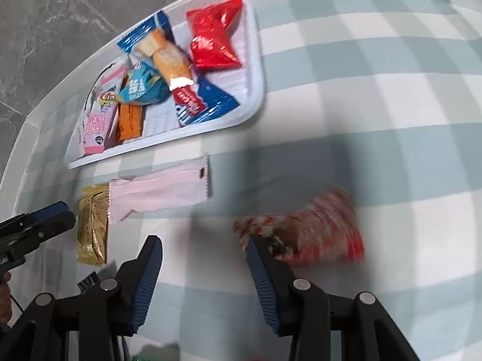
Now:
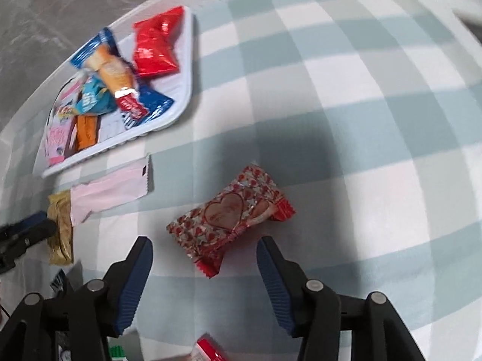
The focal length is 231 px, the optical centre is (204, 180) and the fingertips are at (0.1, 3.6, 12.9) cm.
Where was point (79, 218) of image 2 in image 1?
[118, 216]
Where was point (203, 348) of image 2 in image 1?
out of view
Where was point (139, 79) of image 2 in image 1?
[197, 70]
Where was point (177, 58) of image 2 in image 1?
[238, 53]
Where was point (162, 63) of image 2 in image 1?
[222, 56]
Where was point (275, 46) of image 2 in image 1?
[343, 54]
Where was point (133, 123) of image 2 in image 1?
[189, 118]
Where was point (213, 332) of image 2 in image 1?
[267, 354]
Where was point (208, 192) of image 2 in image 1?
[276, 205]
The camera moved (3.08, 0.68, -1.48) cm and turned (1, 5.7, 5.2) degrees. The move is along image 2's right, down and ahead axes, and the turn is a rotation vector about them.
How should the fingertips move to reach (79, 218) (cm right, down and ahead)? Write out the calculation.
In image 1: (118, 216)
Lens distortion: too large to triangulate
Depth: about 20.6 cm
Right of the camera: about -12.6 cm
Down from the camera: about 3.8 cm
Offset = (right, down, depth) - fingertips = (-12.6, 3.8, 20.6) - (0.1, 3.6, 12.9) = (-12.7, 0.2, 7.7) cm
Between the fingers? no
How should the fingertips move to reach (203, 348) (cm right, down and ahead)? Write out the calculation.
In image 1: out of view, so can't triangulate
Depth: about 12.0 cm
Right of the camera: about -0.1 cm
Down from the camera: about 10.8 cm
Offset = (right, down, depth) - fingertips = (-0.1, 10.8, 12.0) - (0.1, 3.6, 12.9) = (-0.2, 7.2, -0.9) cm
Between the fingers? no
